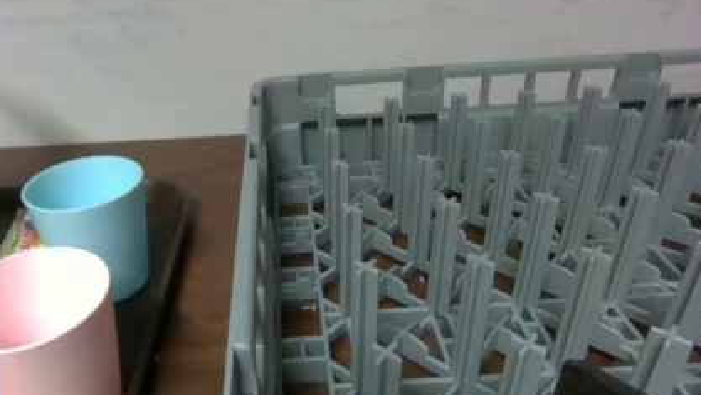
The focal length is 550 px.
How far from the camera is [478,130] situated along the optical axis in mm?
466

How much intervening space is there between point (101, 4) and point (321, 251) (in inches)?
14.25

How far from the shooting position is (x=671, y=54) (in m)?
0.503

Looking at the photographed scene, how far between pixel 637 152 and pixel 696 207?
6.0 cm

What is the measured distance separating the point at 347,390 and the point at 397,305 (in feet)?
0.266

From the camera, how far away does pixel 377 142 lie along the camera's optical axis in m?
0.511

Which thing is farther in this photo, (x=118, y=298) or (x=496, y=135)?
(x=496, y=135)

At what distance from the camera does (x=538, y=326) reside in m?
0.329

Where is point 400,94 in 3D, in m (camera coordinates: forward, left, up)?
(0.535, -0.046, 0.098)

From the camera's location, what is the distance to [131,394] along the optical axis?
28.6 centimetres

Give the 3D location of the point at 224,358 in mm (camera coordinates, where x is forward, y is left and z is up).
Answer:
(322, 77, -98)

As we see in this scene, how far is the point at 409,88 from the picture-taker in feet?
1.604

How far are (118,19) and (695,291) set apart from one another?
535 mm

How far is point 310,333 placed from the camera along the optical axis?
1.096 ft

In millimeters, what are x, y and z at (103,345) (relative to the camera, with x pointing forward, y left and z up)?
(246, 118, -71)

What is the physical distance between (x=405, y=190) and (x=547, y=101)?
0.165m

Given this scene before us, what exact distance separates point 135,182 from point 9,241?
0.132m

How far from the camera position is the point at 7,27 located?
21.09 inches

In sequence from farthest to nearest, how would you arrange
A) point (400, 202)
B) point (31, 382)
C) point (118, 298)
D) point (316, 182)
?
point (316, 182) → point (400, 202) → point (118, 298) → point (31, 382)

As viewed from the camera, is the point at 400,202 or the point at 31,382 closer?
the point at 31,382

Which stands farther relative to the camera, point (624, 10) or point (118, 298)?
point (624, 10)

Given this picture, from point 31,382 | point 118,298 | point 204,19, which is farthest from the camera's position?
point 204,19

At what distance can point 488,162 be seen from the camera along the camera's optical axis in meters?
0.500
